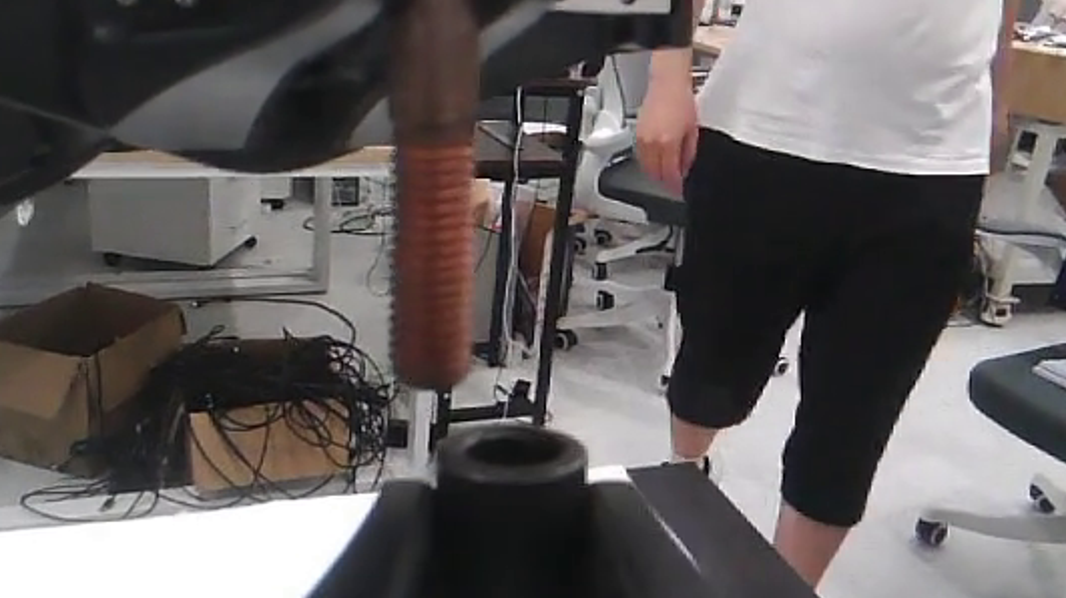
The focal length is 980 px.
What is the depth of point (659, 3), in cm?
19.6
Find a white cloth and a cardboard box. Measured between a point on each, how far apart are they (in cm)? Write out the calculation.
White cloth: at (858, 57), depth ≈ 120.8 cm
Cardboard box: at (55, 370), depth ≈ 197.1 cm
Gap across the image ≈ 140.9 cm
Depth gap = 197.1 - 120.8 = 76.3 cm
Total distance = sqrt(gap across the image^2 + depth gap^2) = sqrt(140.9^2 + 76.3^2) = 160.2 cm
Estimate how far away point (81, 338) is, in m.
2.250
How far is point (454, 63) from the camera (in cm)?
10.3
